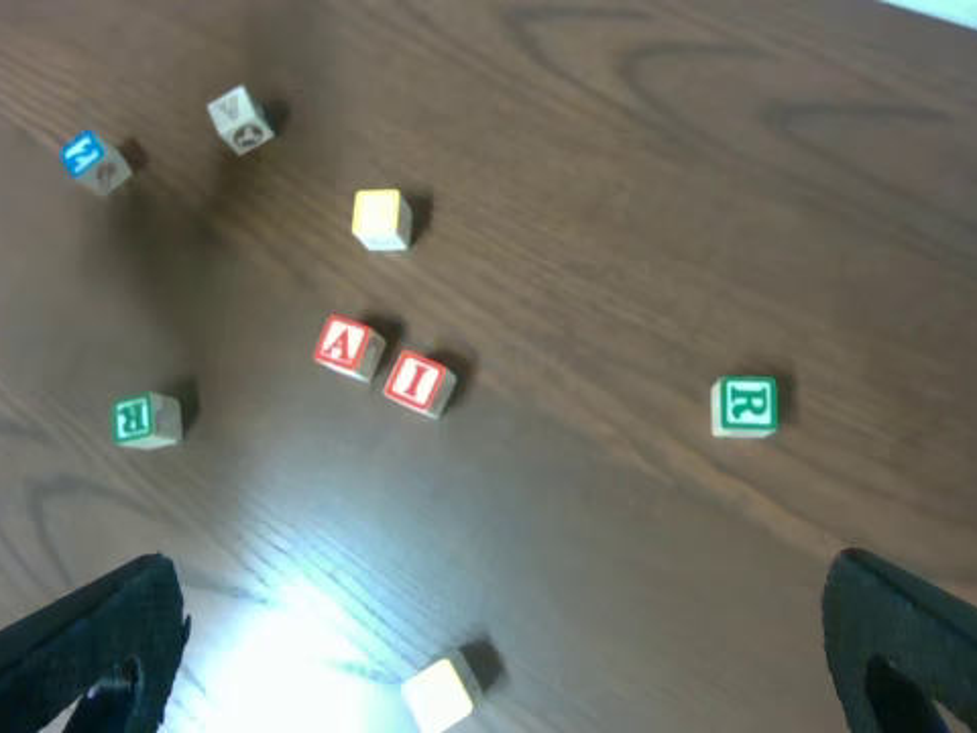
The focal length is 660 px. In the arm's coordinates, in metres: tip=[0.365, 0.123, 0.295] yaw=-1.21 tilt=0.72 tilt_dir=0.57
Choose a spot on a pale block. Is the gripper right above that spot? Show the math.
Pale block: at (383, 212)
Going straight down, the gripper lands at: (585, 561)
Offset right in the picture ≈ -0.121 m
Offset up in the picture ≈ 0.215 m
Picture right, in the arm's axes = (cos(yaw), sin(yaw)) = (cos(-1.21), sin(-1.21)) = (0.353, -0.936)
Picture up, in the arm's axes = (-sin(yaw), cos(yaw)) = (0.936, 0.353)
Move = offset right × picture right + offset up × picture up = -0.121 × (0.353, -0.936) + 0.215 × (0.936, 0.353) = (0.159, 0.189) m
Goal = tip + move = (0.365, 0.123) + (0.159, 0.189) = (0.524, 0.312) m
Length of the move = √(0.159² + 0.189²) = 0.247 m
Lined up (within 0.02 m)? 0.247 ≥ 0.02, so no
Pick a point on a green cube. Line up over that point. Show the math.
Green cube: at (143, 416)
Going straight down, the gripper lands at: (585, 561)
Offset right in the picture ≈ -0.278 m
Offset up in the picture ≈ 0.086 m
Picture right, in the arm's axes = (cos(yaw), sin(yaw)) = (cos(-1.21), sin(-1.21)) = (0.353, -0.936)
Picture up, in the arm's axes = (-sin(yaw), cos(yaw)) = (0.936, 0.353)
Move = offset right × picture right + offset up × picture up = -0.278 × (0.353, -0.936) + 0.086 × (0.936, 0.353) = (-0.018, 0.291) m
Goal = tip + move = (0.365, 0.123) + (-0.018, 0.291) = (0.347, 0.414) m
Length of the move = √((-0.018)² + 0.291²) = 0.292 m
Lined up before moving (within 0.02 m)? 0.292 ≥ 0.02, so no
